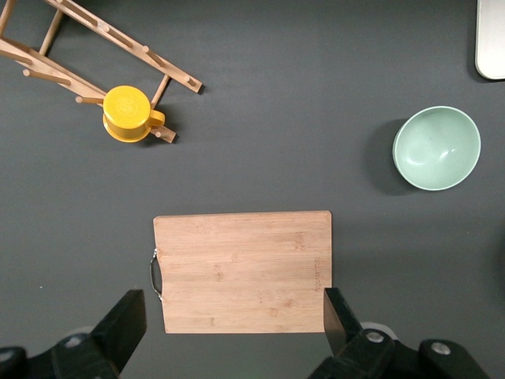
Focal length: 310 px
> Straight-line distance, gripper fingertips to the board at column 241, row 268?
roughly 42.5 centimetres
